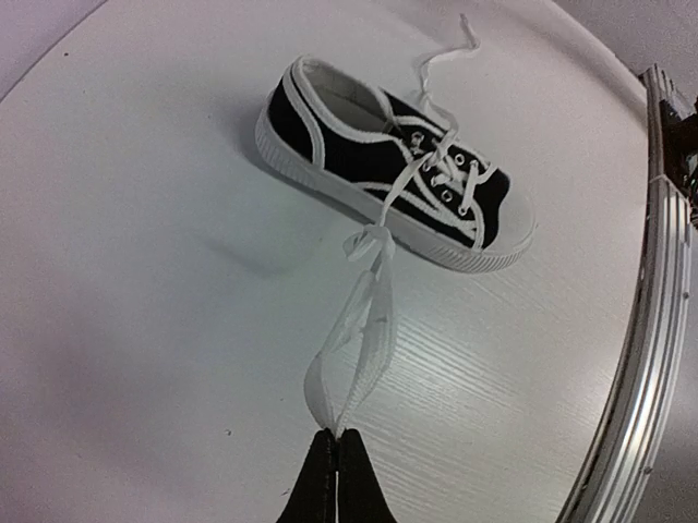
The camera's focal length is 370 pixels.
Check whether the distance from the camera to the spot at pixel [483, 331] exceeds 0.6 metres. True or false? false
